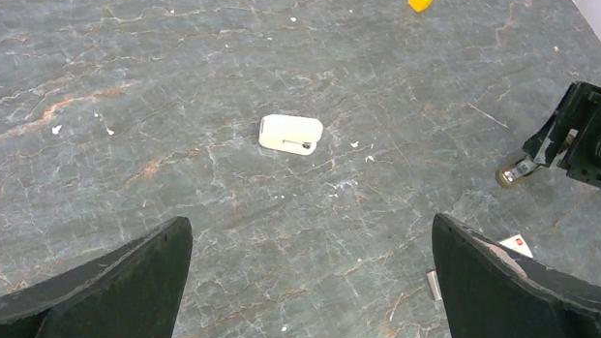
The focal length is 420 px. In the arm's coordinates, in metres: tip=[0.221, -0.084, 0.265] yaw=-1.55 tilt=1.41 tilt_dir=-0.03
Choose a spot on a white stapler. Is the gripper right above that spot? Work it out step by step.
White stapler: at (289, 133)
Going straight down, the gripper lands at: (227, 335)
Offset right in the image ≈ 0.042 m
Offset up in the image ≈ 0.201 m
Image right, in the arm's axes = (cos(yaw), sin(yaw)) = (cos(-1.55), sin(-1.55)) = (0.021, -1.000)
Image up, in the arm's axes = (-sin(yaw), cos(yaw)) = (1.000, 0.021)
Move = offset right · image right + offset up · image up = 0.042 · (0.021, -1.000) + 0.201 · (1.000, 0.021) = (0.202, -0.038) m
New position = tip + move = (0.221, -0.084) + (0.202, -0.038) = (0.423, -0.122) m
Length of the move = √(0.202² + (-0.038)²) = 0.206 m
Lined up (within 0.02 m)? 0.206 ≥ 0.02, so no
